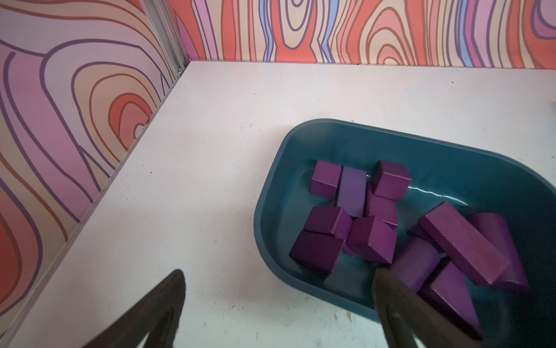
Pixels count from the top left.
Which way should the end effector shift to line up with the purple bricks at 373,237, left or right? Right
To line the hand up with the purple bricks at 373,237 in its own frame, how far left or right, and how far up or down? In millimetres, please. 84 mm to the right, 40 mm down
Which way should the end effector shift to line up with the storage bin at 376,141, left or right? Right
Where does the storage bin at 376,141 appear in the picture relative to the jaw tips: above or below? Above
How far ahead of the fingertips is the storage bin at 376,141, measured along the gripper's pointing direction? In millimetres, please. Around 143 mm
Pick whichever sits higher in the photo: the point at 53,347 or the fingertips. The fingertips
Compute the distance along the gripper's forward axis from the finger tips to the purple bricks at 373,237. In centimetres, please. Around 6.7 cm
